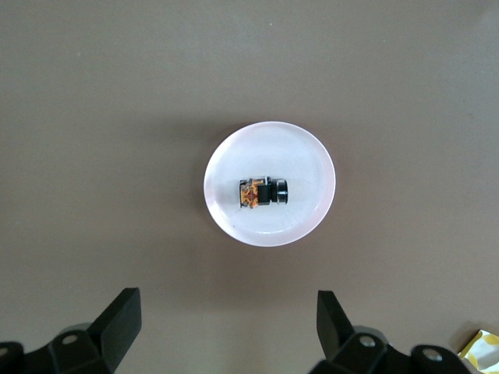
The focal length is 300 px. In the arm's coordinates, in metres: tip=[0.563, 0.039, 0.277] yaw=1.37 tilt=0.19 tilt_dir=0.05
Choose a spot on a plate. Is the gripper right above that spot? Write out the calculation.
Plate: pixel (274, 149)
Spot straight below the gripper: (231, 172)
Error right in the image ≈ 0.061 m
Error up in the image ≈ 0.032 m
Image right, in the arm's axes = (cos(yaw), sin(yaw)) = (cos(1.37), sin(1.37)) = (0.199, 0.980)
Image up, in the arm's axes = (-sin(yaw), cos(yaw)) = (-0.980, 0.199)
Move = error right × image right + error up × image up = 0.061 × (0.199, 0.980) + 0.032 × (-0.980, 0.199) = (-0.019, 0.066) m
New position = tip + move = (0.563, 0.039) + (-0.019, 0.066) = (0.544, 0.105) m
Distance to move = √((-0.019)² + 0.066²) = 0.069 m
Lined up (within 0.02 m)? 0.069 ≥ 0.02, so no
